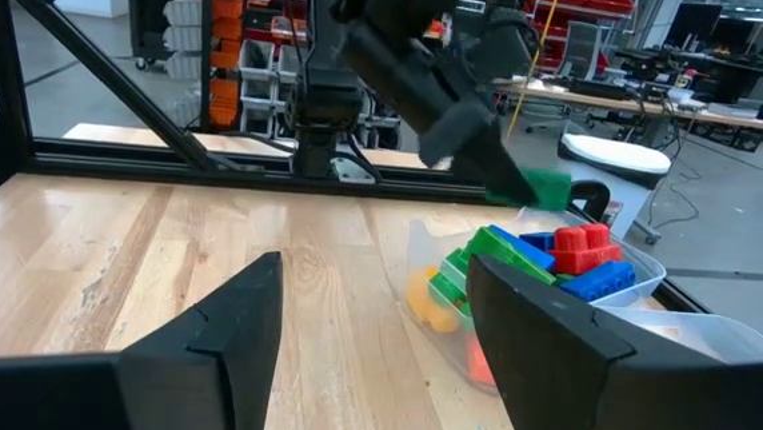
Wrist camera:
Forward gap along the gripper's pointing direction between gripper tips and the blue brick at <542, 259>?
8.6 inches
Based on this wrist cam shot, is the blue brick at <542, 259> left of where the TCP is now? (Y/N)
N
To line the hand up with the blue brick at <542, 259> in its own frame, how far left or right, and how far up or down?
right by 6.2 inches / down by 4.6 inches
